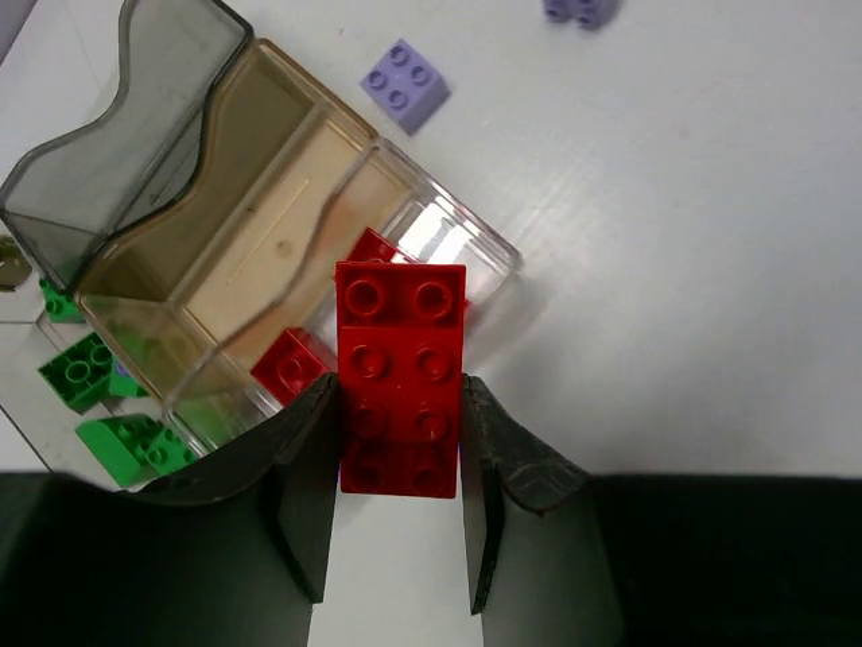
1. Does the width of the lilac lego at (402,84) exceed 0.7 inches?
Yep.
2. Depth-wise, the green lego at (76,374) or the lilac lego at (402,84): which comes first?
The lilac lego.
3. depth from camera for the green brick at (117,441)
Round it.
Around 11 inches.
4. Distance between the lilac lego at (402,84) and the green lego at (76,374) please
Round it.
Around 10 inches.
